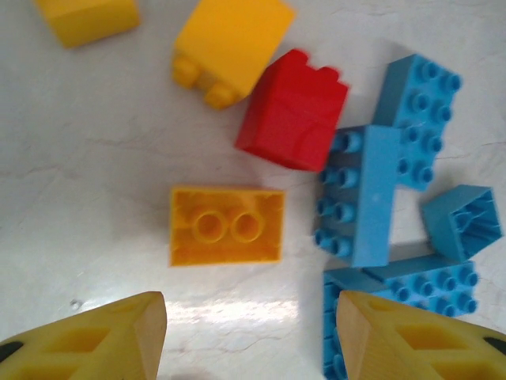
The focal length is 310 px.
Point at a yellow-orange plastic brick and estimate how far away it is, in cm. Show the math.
Pixel: (80, 23)
Opposite edges: (49, 23), (138, 23)
Apparent span = 138 - 49 = 89 px
Physical span: about 3.2 cm
Distance from the camera = focal length * physical span / apparent span = 310 * 3.2 / 89 = 11.1 cm
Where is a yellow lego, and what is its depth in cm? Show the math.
Pixel: (227, 43)
Opposite edges: (189, 19), (266, 65)
Apparent span = sqrt((266 - 189)^2 + (65 - 19)^2) = 90 px
Physical span: about 3.1 cm
Distance from the camera = focal length * physical span / apparent span = 310 * 3.1 / 90 = 10.7 cm
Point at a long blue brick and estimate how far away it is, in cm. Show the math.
Pixel: (359, 176)
Opposite edges: (349, 263), (363, 125)
Apparent span = sqrt((363 - 349)^2 + (263 - 125)^2) = 139 px
Physical span: about 6.2 cm
Distance from the camera = focal length * physical span / apparent span = 310 * 6.2 / 139 = 13.8 cm
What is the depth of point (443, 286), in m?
0.17
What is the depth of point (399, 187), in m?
0.18
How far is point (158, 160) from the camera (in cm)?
13.9
